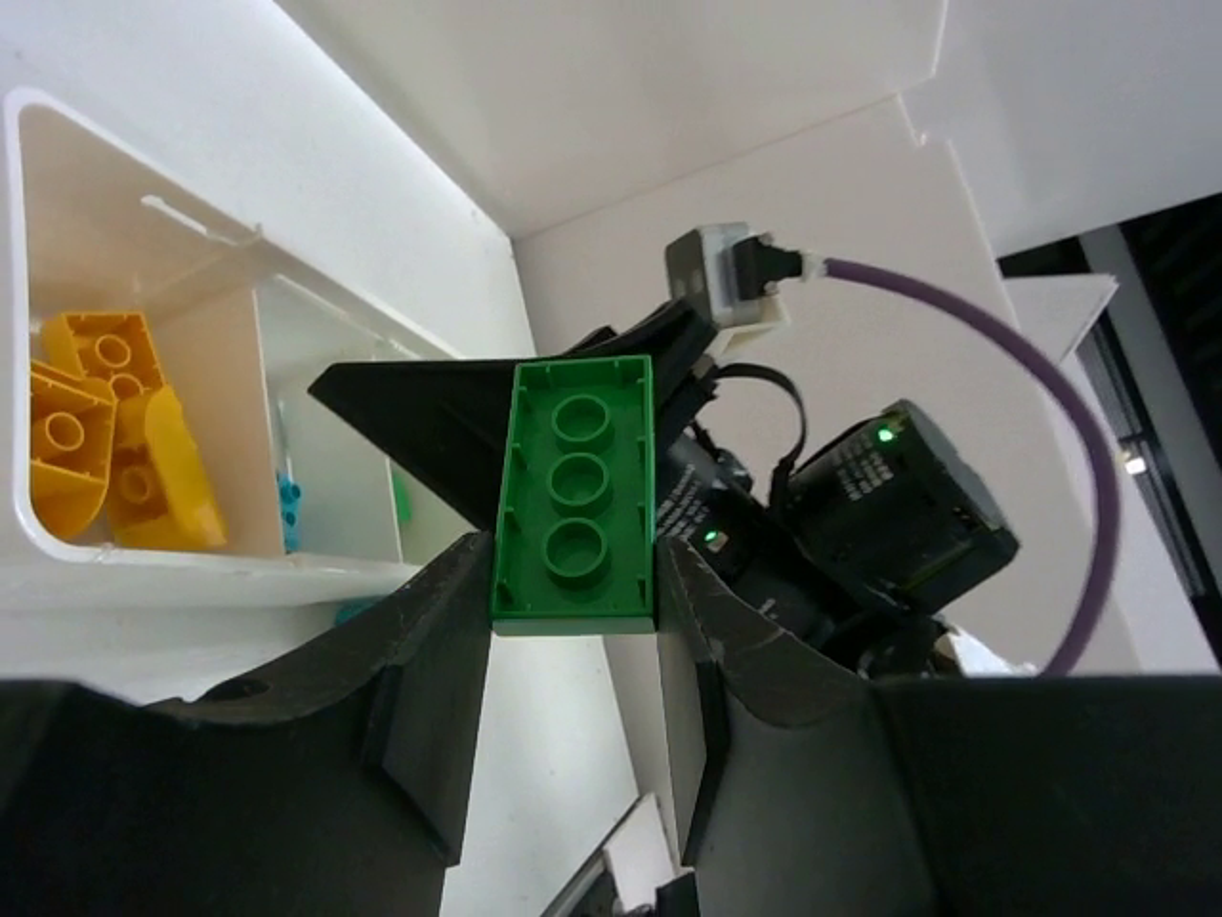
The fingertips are 22.5 centimeters off the table.
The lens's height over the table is 27.1 centimeters.
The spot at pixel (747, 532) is 24.3 centimeters above the table.
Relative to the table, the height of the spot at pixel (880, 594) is 28.3 centimeters.
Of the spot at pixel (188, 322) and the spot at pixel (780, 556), the spot at pixel (188, 322) is lower.
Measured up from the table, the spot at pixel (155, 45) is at 0.0 centimeters.
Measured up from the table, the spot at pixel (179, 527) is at 4.2 centimeters.
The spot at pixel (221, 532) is 4.7 centimeters above the table.
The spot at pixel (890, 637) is 28.3 centimeters above the table.
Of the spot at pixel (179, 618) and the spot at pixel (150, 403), the spot at pixel (150, 403) is higher.
